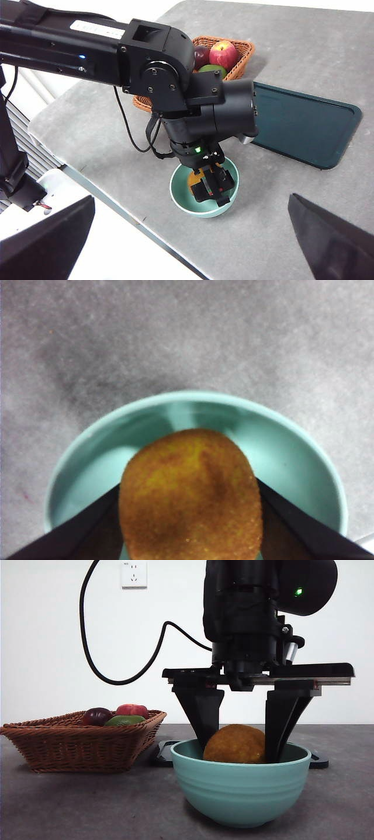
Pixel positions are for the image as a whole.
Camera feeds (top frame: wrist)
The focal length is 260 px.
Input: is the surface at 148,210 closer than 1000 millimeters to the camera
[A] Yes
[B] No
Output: A
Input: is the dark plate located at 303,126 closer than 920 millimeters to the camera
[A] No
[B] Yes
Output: B
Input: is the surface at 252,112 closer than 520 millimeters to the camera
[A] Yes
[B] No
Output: A
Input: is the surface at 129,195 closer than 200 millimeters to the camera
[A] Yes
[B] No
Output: B
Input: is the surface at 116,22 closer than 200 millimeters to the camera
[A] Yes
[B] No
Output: B
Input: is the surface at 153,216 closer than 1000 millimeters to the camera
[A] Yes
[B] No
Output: A
